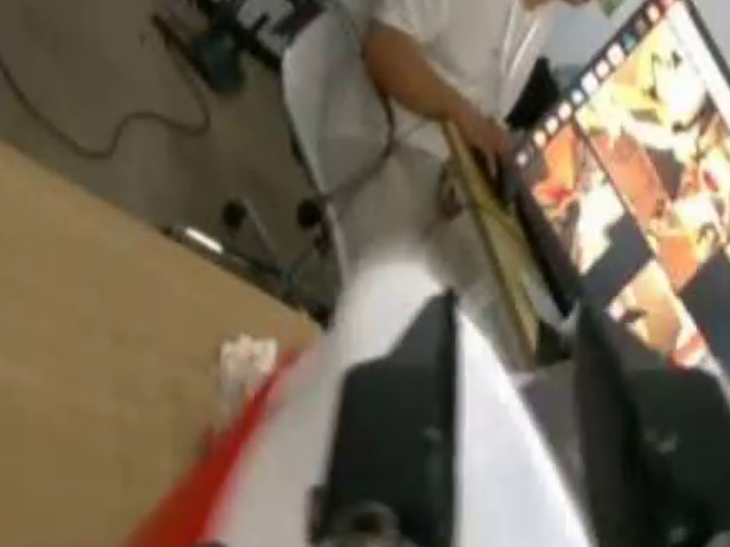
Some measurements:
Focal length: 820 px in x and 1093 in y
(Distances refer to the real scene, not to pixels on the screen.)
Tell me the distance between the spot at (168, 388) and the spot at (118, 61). About 2.13 meters
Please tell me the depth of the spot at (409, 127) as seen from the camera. About 1.85 meters
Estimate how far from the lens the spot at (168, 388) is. About 0.64 meters
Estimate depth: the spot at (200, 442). About 0.64 meters
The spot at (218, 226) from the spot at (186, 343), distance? About 1.91 meters
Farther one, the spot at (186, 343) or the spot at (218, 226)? The spot at (218, 226)
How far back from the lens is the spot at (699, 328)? About 1.36 meters
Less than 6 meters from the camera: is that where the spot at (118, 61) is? Yes
